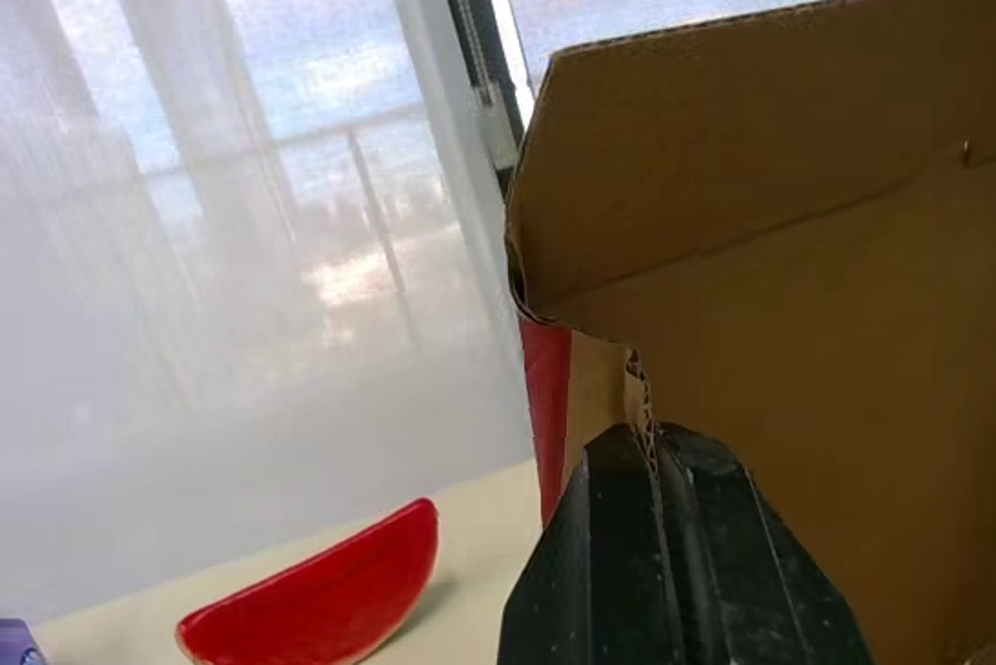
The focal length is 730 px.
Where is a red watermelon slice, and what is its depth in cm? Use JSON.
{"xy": [304, 624], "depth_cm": 38.7}
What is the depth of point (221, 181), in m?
0.677
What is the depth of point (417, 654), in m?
0.399
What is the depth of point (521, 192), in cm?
9.9
